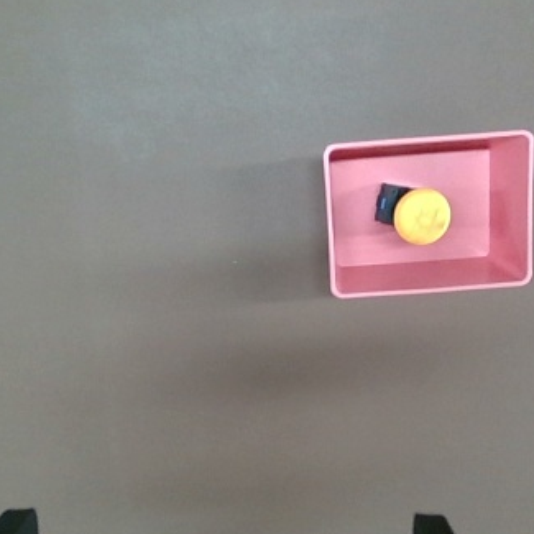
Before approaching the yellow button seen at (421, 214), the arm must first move eleven centimetres right and eight centimetres up.
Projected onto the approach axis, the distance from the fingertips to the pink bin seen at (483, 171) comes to thirty-five centimetres.
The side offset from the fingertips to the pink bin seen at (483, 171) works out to eighteen centimetres right.
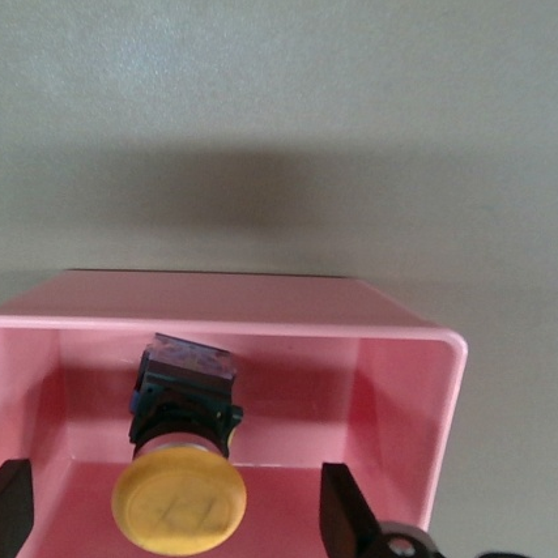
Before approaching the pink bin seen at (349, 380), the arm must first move seven centimetres right and one centimetre up.
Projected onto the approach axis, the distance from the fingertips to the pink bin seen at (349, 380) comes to six centimetres.
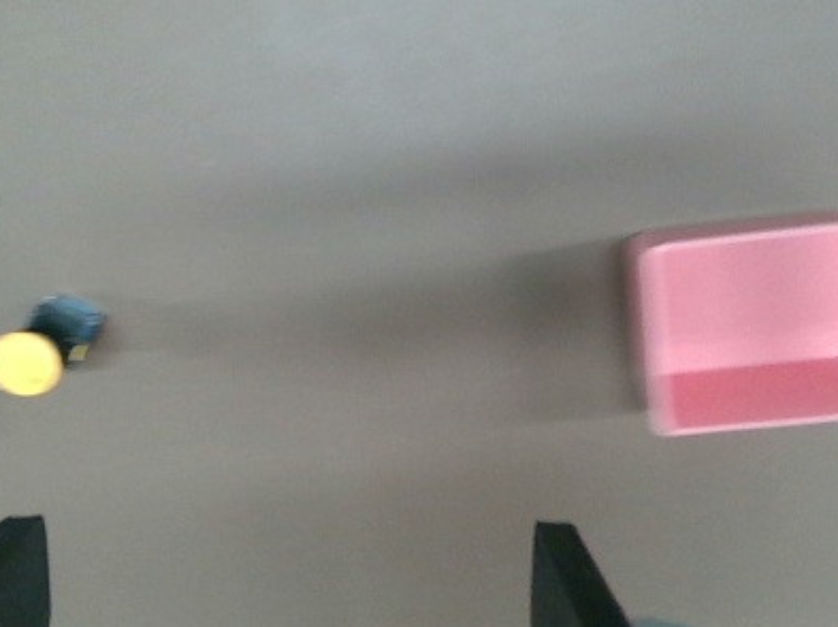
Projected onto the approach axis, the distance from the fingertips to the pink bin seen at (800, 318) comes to thirty-four centimetres.
